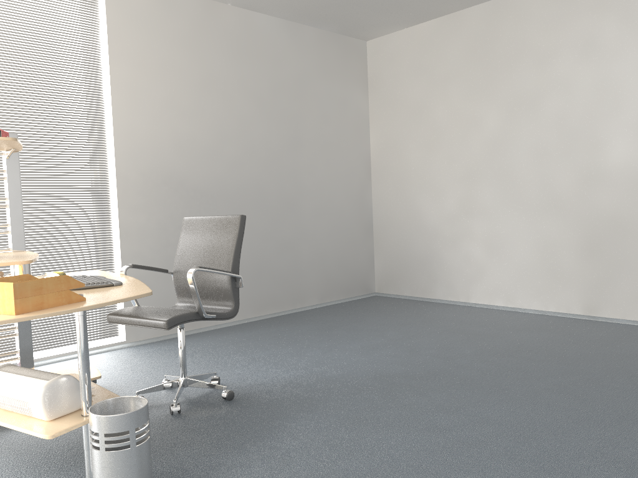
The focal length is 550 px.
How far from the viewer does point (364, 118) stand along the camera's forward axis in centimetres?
644

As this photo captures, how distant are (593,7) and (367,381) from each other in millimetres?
3687

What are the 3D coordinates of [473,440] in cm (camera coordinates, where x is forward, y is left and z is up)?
(247, -69, -90)

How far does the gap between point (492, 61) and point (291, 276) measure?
2.90 m

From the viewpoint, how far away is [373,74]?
21.1 ft

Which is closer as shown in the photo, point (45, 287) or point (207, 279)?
point (45, 287)

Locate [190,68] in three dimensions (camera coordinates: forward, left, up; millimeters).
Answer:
(4875, 1130, 1509)

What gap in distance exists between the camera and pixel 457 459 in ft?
7.53

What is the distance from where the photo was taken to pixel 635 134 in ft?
14.7

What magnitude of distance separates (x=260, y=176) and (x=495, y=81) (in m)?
2.46

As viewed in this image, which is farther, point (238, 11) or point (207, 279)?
point (238, 11)

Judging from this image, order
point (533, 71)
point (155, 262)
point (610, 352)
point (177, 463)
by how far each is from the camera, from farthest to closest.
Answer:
point (533, 71), point (155, 262), point (610, 352), point (177, 463)

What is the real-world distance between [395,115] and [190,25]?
2.46m

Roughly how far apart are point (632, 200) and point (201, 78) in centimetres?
381

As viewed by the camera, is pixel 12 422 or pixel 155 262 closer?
pixel 12 422

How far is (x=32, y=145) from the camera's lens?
406 centimetres

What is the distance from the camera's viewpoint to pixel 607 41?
15.0 ft

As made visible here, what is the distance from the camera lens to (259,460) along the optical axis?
236 centimetres

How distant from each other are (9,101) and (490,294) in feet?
14.8

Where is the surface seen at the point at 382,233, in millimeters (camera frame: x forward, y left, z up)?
(6484, -742, 62)

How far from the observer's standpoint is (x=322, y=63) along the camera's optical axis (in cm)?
597

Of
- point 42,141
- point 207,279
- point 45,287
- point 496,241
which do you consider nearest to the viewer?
point 45,287

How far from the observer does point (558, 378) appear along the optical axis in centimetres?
328
